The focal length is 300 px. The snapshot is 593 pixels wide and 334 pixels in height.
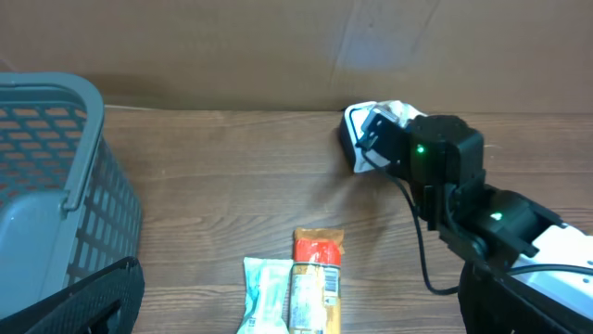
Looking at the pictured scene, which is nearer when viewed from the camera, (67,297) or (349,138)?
(67,297)

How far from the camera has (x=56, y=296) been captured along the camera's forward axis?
2.73 inches

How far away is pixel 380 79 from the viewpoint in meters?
0.644

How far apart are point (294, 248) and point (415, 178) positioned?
274mm

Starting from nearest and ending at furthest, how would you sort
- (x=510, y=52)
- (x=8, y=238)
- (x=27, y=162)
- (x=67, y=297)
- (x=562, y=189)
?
(x=67, y=297) → (x=27, y=162) → (x=8, y=238) → (x=510, y=52) → (x=562, y=189)

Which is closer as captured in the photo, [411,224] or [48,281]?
[48,281]

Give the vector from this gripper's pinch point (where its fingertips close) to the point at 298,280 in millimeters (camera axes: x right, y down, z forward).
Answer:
(1, 157, 414)

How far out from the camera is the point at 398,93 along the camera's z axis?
68.6 centimetres

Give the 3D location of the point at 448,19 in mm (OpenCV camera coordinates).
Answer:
(262, -260, 522)

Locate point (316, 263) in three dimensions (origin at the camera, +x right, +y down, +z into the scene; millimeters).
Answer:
(30, 165, 518)

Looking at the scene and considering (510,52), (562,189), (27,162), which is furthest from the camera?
(562,189)

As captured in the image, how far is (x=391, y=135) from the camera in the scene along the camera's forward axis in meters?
0.425

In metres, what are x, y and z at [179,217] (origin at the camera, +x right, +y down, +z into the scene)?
(-0.226, 0.093, 0.566)

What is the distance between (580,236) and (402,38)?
414mm

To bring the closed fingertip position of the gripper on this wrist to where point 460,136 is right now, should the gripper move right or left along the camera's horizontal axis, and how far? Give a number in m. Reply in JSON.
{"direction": "right", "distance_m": 0.166}

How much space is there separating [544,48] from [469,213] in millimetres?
486

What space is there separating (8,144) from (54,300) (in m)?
0.526

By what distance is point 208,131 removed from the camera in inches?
26.07

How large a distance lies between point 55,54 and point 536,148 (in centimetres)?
106.0

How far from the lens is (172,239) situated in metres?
0.545

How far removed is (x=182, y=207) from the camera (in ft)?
1.889

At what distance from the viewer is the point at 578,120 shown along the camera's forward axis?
2.564ft

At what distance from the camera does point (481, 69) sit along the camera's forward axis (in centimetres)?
63.0

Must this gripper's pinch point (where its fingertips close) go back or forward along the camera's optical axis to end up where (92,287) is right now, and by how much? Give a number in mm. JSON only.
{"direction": "back", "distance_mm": 21}

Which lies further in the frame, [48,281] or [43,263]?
[43,263]

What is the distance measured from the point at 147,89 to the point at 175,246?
0.342m

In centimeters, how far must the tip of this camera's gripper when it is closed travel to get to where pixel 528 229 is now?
30.2
